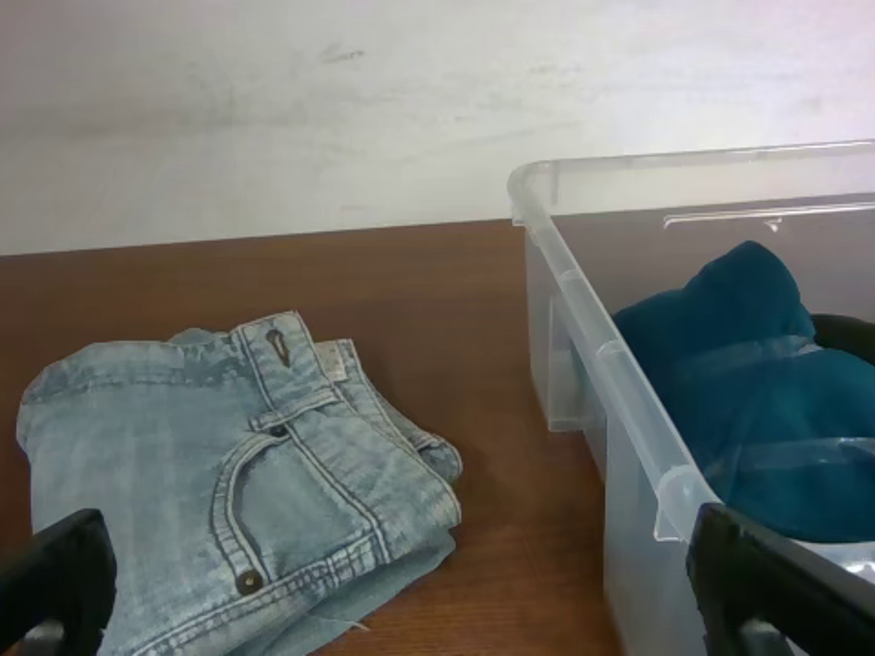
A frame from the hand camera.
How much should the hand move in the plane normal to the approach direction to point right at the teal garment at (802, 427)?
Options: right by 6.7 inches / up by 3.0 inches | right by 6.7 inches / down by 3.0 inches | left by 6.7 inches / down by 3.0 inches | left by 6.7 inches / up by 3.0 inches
right by 6.7 inches / down by 3.0 inches
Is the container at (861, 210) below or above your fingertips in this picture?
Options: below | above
above
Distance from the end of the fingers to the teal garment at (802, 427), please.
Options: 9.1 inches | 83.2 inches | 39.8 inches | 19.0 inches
9.1 inches
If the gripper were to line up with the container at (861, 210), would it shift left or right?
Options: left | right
right
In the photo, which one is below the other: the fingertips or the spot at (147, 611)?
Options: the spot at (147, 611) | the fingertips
the spot at (147, 611)
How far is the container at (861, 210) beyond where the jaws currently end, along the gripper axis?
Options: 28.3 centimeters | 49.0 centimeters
28.3 centimeters
